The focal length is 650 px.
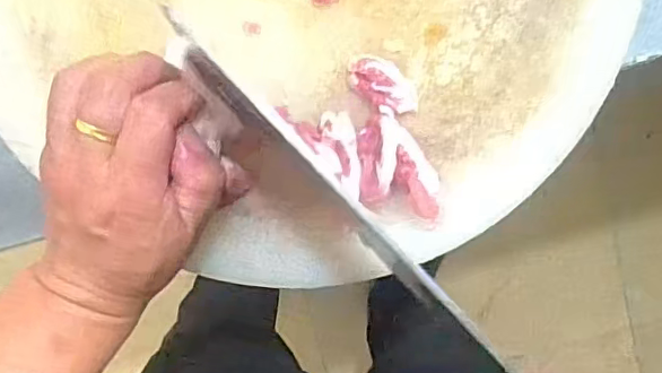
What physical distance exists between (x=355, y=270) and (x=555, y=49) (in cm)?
16.1

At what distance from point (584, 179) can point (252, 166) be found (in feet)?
3.178

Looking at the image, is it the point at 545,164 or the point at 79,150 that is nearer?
the point at 79,150

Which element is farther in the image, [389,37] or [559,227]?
[559,227]

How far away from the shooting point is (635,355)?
4.053ft

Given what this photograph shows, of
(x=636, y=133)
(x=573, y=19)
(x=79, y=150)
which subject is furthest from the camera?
(x=636, y=133)

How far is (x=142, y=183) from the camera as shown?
284 millimetres

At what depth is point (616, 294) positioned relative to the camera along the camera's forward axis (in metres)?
1.221

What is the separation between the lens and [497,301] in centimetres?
123.6

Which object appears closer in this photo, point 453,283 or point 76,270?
point 76,270

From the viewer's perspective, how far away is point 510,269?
4.019 ft

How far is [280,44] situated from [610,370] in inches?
45.05

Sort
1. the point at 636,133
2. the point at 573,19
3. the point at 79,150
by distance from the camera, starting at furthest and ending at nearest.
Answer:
1. the point at 636,133
2. the point at 573,19
3. the point at 79,150

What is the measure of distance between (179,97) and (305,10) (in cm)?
9.3

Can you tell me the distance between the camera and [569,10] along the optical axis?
0.341m

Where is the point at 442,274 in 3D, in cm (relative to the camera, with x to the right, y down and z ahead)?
(21.3, 16.8, 123.5)

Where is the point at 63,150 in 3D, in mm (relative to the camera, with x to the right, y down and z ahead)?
(-120, -16, 290)

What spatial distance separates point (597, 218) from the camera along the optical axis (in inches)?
47.30

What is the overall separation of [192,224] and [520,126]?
182mm

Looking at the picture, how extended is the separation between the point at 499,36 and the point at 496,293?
37.77 inches

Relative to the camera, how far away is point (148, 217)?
29.0 centimetres

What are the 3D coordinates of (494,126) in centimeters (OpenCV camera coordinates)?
(8.9, -3.3, 35.2)

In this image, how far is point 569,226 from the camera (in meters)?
1.210
